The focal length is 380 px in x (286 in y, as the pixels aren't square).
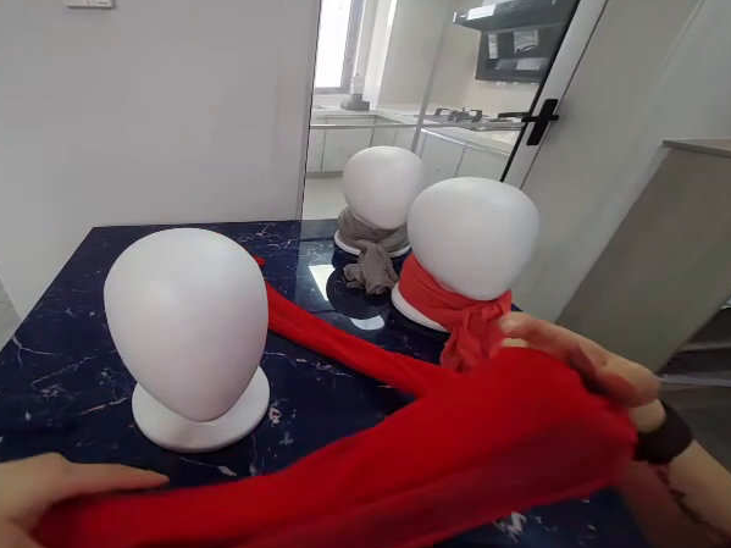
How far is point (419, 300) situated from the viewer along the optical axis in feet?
2.148

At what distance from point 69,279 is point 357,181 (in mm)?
620

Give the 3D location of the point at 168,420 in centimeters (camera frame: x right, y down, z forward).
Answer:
(-21.3, 21.4, 41.9)

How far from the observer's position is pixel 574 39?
42.73 inches

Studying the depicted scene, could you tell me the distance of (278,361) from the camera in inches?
21.88

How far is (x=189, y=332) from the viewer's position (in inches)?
12.18

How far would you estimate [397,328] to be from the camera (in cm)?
66.1

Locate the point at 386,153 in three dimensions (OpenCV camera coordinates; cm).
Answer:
(4.4, -30.5, 73.1)

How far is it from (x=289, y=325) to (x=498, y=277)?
295mm

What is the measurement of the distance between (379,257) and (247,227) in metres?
0.339

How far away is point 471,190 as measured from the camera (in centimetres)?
57.9

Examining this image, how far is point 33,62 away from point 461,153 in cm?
225.6

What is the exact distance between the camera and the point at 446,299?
0.624m

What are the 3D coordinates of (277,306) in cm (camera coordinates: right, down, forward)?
(-14.1, 7.0, 62.6)

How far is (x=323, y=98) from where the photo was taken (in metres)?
3.001

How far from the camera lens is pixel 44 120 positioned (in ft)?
1.762

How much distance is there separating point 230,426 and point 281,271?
0.364 m

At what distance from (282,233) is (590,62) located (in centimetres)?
105.6
